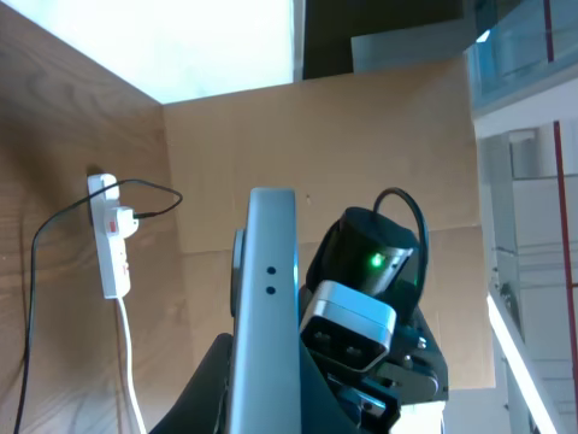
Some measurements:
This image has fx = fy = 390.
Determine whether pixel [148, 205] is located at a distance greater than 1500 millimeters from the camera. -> Nope.
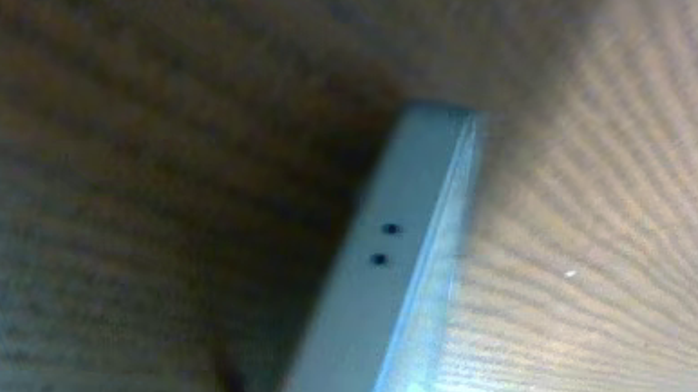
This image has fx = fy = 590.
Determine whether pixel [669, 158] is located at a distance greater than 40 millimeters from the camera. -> Yep.
